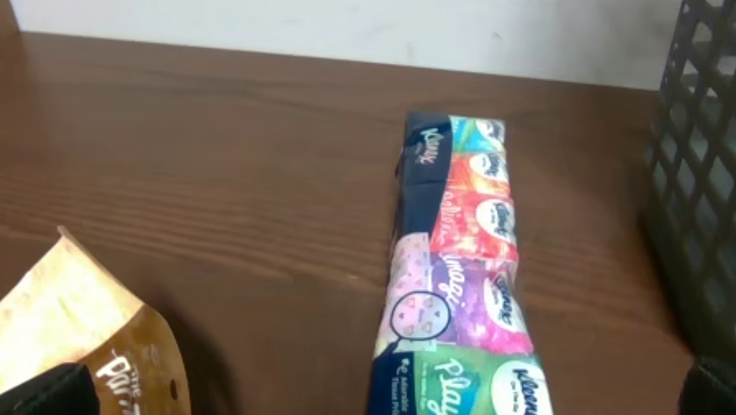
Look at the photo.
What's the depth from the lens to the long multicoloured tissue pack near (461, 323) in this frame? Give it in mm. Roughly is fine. around 234 millimetres
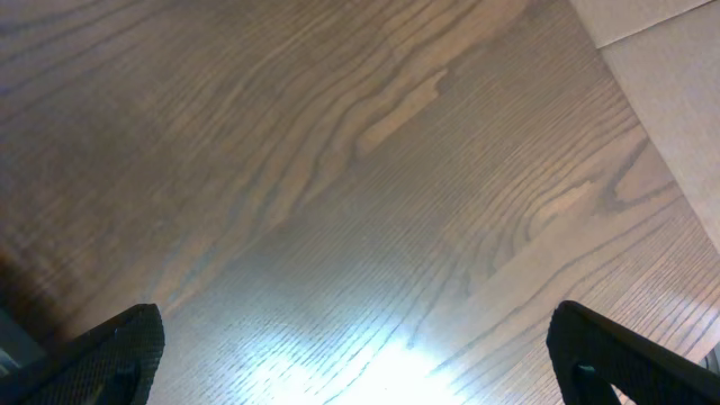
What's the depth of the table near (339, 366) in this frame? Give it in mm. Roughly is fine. around 352 millimetres
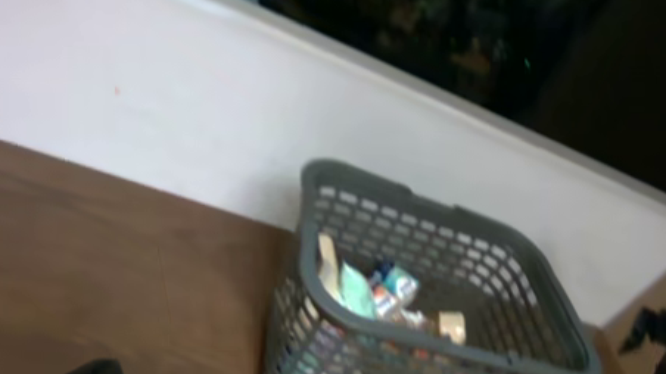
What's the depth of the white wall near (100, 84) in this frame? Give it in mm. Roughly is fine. around 804 millimetres
